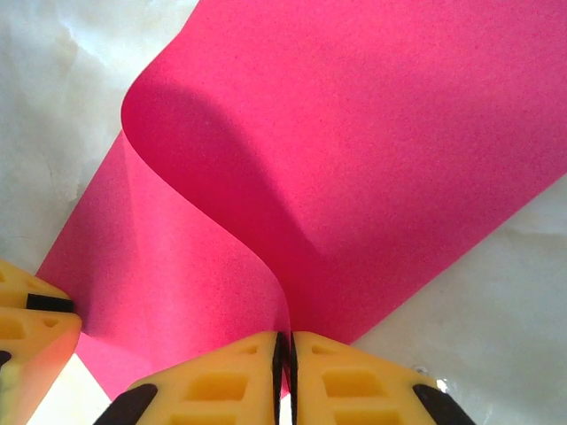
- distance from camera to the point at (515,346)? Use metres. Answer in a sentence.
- From the lens, the point at (515,346) is about 0.083 metres away.
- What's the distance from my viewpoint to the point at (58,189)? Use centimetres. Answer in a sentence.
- Looking through the camera, the point at (58,189) is about 12.4 centimetres away.
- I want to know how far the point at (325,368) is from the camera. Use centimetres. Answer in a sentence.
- The distance between the lens and the point at (325,368) is 6.9 centimetres.
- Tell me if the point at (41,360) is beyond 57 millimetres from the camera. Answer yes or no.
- Yes.
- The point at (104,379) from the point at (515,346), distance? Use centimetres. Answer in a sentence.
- The point at (515,346) lies at a distance from the point at (104,379) of about 13.7 centimetres.
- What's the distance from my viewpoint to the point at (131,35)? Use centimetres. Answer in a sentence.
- Seen from the camera, the point at (131,35) lies at a depth of 10.4 centimetres.
